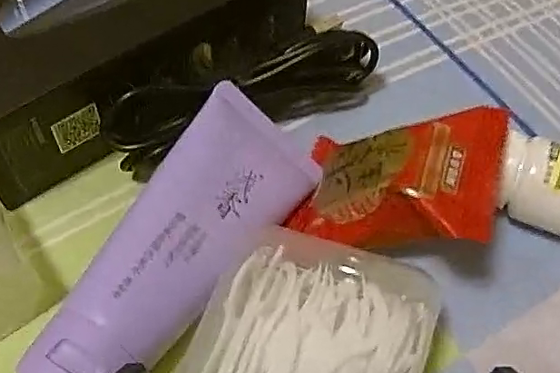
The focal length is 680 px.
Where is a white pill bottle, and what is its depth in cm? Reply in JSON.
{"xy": [555, 188], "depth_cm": 19.2}
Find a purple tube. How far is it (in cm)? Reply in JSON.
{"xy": [231, 180], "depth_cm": 19.6}
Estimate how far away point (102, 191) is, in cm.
21.5
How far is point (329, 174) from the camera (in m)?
0.20
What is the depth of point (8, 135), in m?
0.18
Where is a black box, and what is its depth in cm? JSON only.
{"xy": [101, 3], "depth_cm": 20.0}
